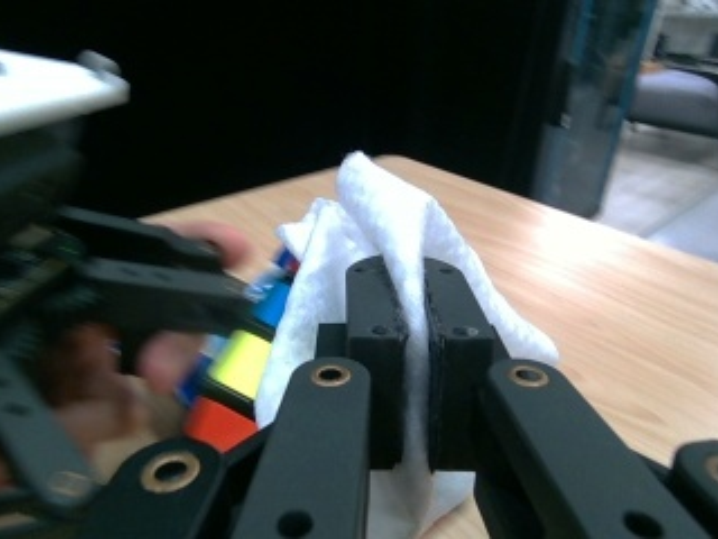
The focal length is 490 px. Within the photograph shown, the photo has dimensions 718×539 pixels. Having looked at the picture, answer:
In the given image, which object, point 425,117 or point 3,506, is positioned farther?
point 425,117

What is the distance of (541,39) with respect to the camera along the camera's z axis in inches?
50.66

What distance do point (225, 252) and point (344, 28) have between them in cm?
132.1

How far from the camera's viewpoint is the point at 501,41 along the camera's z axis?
51.68 inches

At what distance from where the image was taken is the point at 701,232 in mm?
2033

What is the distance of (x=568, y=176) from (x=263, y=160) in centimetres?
116.1

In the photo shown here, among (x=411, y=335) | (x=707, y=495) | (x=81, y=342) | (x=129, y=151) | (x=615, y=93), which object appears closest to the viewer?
(x=707, y=495)

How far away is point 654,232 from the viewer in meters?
2.026

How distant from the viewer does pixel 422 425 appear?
0.084 metres

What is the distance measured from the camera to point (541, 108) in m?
1.379

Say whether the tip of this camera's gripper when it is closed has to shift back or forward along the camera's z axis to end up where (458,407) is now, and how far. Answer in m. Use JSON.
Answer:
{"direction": "back", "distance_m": 0.034}

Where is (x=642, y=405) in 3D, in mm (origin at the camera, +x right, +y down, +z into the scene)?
(173, 83, 294)

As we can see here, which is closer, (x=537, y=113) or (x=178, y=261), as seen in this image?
(x=178, y=261)

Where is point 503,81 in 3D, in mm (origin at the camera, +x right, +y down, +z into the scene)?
(402, -520, 1349)

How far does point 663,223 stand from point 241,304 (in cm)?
238.0

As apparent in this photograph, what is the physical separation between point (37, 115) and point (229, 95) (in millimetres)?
1137

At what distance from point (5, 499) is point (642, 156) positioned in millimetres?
3487

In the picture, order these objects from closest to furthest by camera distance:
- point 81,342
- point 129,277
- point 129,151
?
point 129,277
point 81,342
point 129,151

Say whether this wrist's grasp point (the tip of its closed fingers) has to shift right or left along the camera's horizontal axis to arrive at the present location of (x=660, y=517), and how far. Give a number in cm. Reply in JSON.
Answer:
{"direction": "right", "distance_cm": 2.0}

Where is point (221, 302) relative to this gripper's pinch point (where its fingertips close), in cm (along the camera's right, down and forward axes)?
(-5.3, 0.4, 4.5)

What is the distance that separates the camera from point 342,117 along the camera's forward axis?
4.702 ft

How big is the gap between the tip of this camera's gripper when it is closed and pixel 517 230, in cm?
42.6

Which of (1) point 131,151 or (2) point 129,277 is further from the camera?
(1) point 131,151

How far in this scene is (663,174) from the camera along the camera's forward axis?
8.877 ft

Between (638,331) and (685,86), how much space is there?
306.9 centimetres

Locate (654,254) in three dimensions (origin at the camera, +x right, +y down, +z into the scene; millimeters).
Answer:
(283, -14, 465)

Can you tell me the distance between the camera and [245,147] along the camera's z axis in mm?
1248
